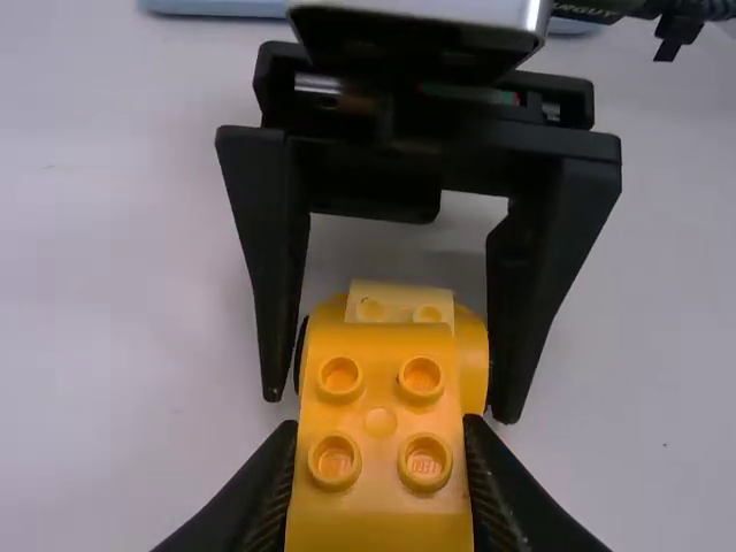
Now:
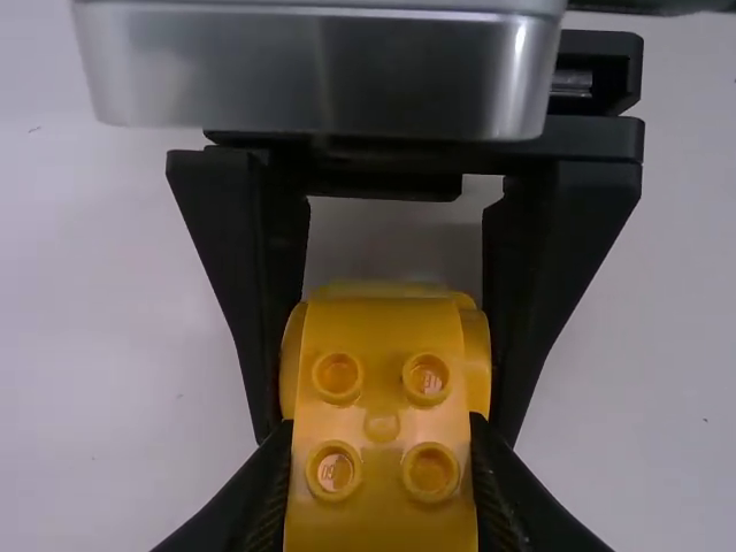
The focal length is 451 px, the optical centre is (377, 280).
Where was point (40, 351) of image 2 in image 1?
[42, 386]
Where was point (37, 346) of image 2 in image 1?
[39, 381]
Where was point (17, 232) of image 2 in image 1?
[30, 275]
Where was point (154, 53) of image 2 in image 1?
moved
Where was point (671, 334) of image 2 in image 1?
[633, 385]
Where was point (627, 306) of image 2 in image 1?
[595, 361]
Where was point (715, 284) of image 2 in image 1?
[665, 345]
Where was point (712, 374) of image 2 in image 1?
[671, 420]
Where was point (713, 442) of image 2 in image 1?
[678, 480]
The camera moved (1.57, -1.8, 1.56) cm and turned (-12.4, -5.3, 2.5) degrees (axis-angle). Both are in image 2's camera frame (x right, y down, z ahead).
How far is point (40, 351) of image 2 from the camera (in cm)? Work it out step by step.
Match in image 1: (42, 386)
Lens distortion: small
With the camera's turn undone = (42, 386) rotated by (12.4, 5.3, -2.5) degrees = (113, 296)
Shift in x = 113 - 40 = 73 px
Pixels from centre = 113 - 377 = -264 px
Depth = (focal length × move right - pixels from centre × move ahead) / shift = (451 × 1.57 - (-264) × 1.56) / 73 = (708.07 - (-411.84)) / 73 = 1119.91 / 73 = 15.3 cm
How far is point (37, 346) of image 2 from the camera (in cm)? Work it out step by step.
Match in image 1: (39, 381)
Lens distortion: small
With the camera's turn undone = (39, 381) rotated by (12.4, 5.3, -2.5) degrees = (110, 291)
Shift in x = 110 - 37 = 73 px
Pixels from centre = 110 - 377 = -267 px
Depth = (focal length × move right - pixels from centre × move ahead) / shift = (451 × 1.57 - (-267) × 1.56) / 73 = (708.07 - (-416.52)) / 73 = 1124.59 / 73 = 15.4 cm
